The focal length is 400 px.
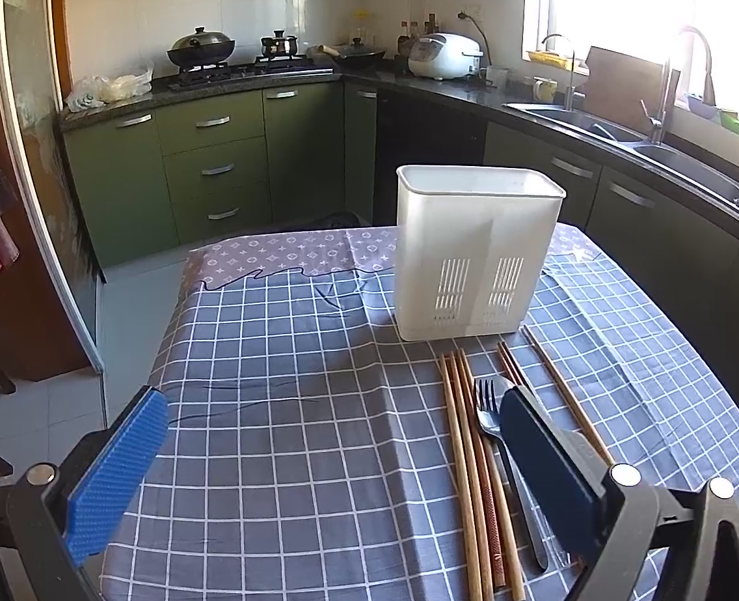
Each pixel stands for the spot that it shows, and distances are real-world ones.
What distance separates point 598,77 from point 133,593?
1.714 metres

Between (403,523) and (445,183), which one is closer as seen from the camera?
(403,523)

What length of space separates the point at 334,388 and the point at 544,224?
0.758 feet

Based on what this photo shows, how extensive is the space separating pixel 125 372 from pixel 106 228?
2.255ft

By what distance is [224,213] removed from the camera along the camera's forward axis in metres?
1.742

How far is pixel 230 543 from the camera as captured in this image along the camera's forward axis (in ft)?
0.732

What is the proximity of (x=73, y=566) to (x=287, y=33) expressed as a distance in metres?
2.388

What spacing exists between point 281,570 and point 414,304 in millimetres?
246

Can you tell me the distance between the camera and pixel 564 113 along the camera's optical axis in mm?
1162

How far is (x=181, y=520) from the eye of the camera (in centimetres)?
23.0

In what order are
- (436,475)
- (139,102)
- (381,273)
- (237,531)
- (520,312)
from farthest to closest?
(139,102), (381,273), (520,312), (436,475), (237,531)

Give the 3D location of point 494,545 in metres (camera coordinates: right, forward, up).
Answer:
(0.089, 0.227, -0.167)

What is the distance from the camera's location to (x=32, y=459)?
85.8cm

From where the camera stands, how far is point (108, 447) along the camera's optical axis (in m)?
0.072

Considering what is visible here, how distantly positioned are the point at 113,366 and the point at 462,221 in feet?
4.533

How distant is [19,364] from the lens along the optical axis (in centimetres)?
104.3

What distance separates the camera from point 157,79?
63.38 inches

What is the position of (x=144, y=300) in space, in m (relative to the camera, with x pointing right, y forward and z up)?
(-0.954, 1.520, -0.009)

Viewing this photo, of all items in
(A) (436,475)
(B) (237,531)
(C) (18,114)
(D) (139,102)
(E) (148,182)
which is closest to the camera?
(B) (237,531)

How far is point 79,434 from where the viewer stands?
97.4cm

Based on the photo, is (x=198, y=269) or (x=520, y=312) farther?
(x=198, y=269)

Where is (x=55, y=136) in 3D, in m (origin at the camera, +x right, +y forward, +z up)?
(-1.215, 1.109, 0.633)
